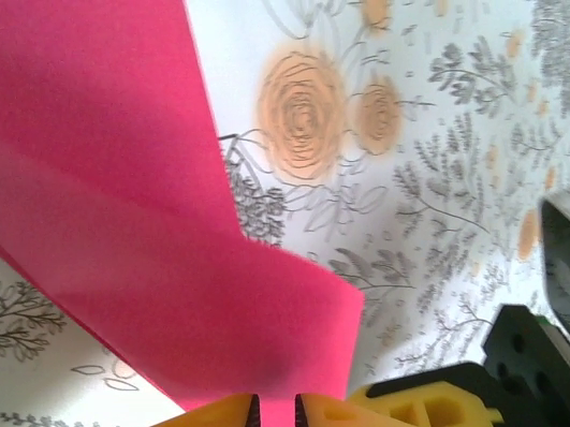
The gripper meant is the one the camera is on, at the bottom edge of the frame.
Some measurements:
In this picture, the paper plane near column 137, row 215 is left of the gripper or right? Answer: Left.
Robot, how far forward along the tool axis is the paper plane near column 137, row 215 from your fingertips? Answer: Approx. 0.7 centimeters.
